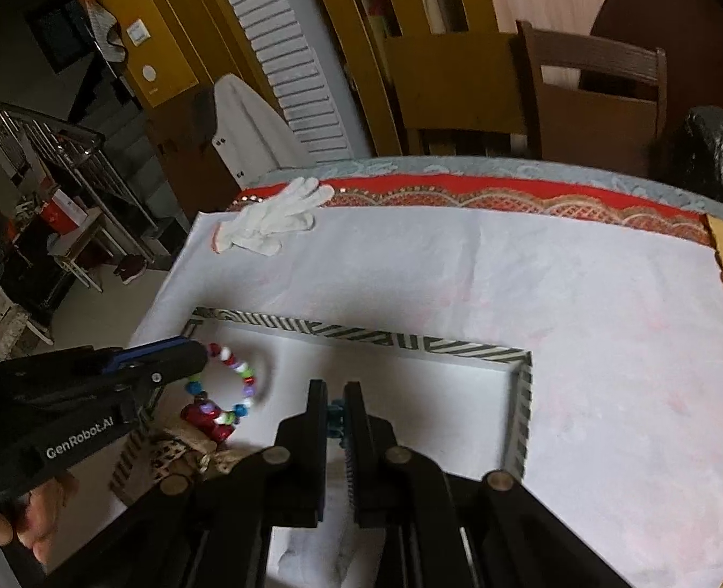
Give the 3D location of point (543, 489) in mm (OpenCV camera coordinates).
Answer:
(134, 136, 178)

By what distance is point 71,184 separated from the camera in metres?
1.76

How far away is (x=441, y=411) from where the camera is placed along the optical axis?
0.772ft

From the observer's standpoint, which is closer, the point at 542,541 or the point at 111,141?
the point at 542,541

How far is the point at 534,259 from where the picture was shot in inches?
11.88

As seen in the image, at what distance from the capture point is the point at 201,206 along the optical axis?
1046 millimetres

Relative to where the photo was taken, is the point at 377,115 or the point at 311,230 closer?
the point at 311,230

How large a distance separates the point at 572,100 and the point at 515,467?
0.74 metres

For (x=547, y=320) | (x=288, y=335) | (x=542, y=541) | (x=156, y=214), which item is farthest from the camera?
(x=156, y=214)

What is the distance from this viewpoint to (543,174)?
0.38 metres

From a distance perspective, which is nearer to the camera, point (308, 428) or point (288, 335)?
point (308, 428)

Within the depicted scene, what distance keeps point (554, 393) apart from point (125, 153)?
3.05 metres

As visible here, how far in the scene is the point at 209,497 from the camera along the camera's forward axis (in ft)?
0.20

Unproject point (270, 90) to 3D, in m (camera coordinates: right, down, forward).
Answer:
(-0.273, -0.659, 0.884)

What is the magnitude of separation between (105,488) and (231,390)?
0.714 ft

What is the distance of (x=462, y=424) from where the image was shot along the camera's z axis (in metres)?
0.23

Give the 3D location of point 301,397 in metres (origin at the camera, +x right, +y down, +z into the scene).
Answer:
(-0.051, 0.089, 0.272)

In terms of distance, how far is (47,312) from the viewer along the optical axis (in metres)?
2.11

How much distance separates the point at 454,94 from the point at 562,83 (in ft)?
0.93

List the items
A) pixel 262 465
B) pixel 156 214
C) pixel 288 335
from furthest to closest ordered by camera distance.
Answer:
pixel 156 214 → pixel 288 335 → pixel 262 465

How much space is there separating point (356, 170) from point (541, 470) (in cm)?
45.5

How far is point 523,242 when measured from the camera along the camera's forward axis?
318mm

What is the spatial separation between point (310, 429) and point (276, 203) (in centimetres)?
42.8
